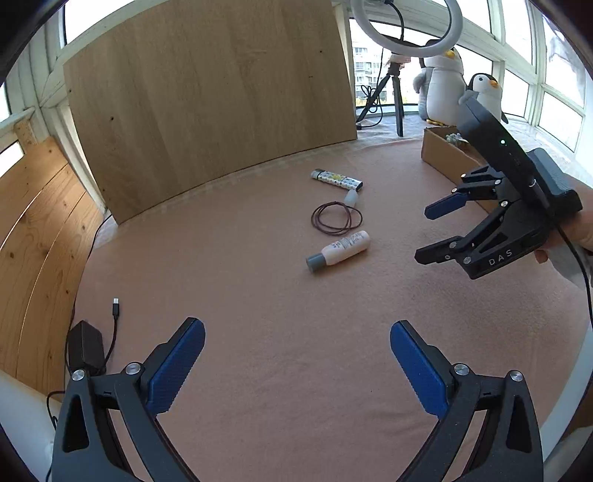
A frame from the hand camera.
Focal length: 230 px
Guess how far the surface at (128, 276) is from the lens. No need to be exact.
Somewhere near 27 centimetres.

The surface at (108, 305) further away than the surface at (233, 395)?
Yes.

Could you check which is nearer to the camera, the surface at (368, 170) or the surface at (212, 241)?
Pretty sure it's the surface at (212, 241).

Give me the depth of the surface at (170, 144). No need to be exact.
It's 33 centimetres away.

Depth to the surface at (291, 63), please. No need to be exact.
Maybe 30 centimetres.

